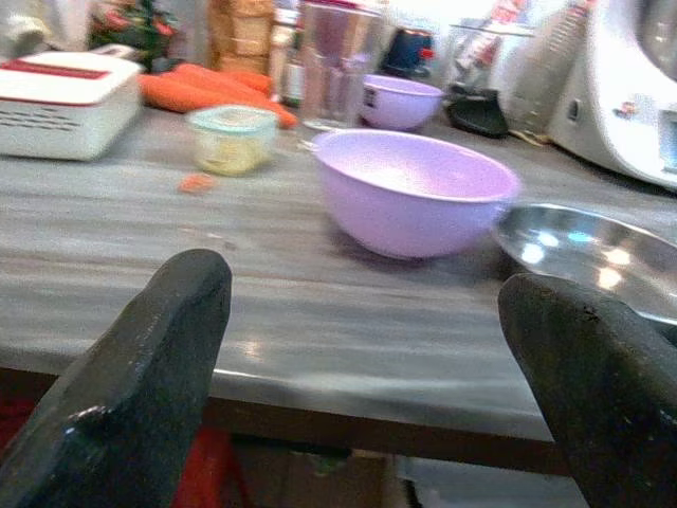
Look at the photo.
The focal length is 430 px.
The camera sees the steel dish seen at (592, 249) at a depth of 32.9 centimeters.
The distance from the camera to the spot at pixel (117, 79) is 40.3 centimeters.
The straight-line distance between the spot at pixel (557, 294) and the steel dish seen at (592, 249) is 28.8 centimeters.
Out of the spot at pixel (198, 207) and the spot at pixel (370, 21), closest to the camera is the spot at pixel (198, 207).
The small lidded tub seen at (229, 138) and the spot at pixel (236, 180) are 3.7 centimeters apart.
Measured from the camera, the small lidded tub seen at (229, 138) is 36.9 centimeters away.
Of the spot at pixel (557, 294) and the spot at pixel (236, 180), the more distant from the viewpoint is the spot at pixel (236, 180).
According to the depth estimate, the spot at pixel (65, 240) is 26.5 centimeters from the camera.
